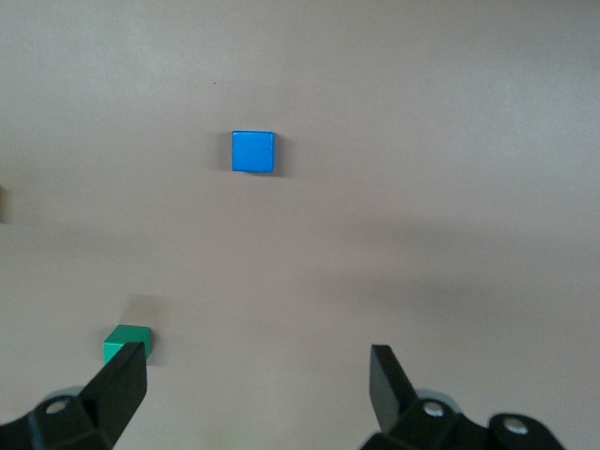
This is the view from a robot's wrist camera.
how far is the hand from the blue block at pixel (252, 147) at the finger tips Answer: 333 mm.
